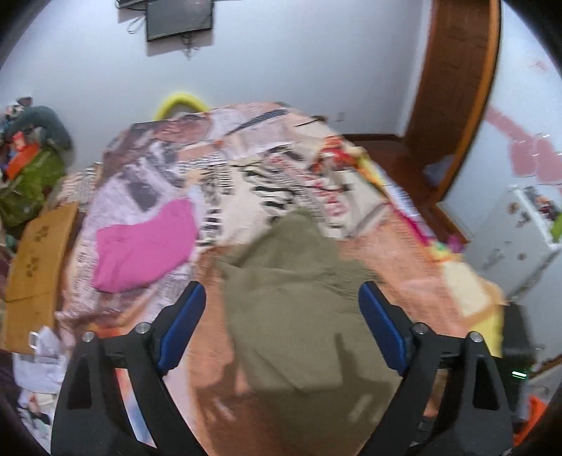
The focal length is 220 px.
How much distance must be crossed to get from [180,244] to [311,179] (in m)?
0.308

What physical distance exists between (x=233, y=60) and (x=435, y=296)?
1.529 metres

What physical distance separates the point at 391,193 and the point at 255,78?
126.0cm

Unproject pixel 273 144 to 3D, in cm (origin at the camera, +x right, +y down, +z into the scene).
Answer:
(-2.6, -23.2, 58.2)

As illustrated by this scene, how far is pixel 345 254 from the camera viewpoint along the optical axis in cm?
38.4

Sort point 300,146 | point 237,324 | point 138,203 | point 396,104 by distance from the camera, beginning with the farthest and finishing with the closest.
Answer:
1. point 396,104
2. point 300,146
3. point 138,203
4. point 237,324

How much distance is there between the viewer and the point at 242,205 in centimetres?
38.2

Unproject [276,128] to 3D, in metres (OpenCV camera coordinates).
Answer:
(-0.015, -0.287, 0.590)

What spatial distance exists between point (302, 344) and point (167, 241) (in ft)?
1.013

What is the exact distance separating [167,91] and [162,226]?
1179 mm

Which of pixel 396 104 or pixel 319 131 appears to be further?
pixel 396 104

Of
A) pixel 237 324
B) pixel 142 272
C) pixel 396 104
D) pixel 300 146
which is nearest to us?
pixel 237 324

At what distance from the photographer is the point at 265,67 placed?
1.173 m

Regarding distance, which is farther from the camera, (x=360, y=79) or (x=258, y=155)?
(x=360, y=79)

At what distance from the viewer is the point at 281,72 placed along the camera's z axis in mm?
1234

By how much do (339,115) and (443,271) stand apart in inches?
68.81

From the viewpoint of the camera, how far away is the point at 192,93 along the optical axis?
1128 millimetres

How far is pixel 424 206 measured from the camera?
4.321 ft

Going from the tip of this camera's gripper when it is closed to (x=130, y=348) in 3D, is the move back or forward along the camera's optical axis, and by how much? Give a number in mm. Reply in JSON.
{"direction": "back", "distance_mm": 77}

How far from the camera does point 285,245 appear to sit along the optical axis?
0.333m

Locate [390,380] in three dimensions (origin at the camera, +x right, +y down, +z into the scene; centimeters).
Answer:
(11.3, 16.0, 16.0)

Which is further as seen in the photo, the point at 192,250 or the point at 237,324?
the point at 192,250

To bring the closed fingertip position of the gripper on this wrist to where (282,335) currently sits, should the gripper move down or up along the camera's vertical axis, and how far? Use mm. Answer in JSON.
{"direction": "down", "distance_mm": 79}

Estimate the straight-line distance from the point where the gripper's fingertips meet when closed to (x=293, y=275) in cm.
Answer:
15.4

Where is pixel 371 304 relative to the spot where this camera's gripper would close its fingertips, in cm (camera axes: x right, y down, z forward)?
(4.3, 0.3, -3.8)

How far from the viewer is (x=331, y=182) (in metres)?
0.482

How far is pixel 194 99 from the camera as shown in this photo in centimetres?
114.8
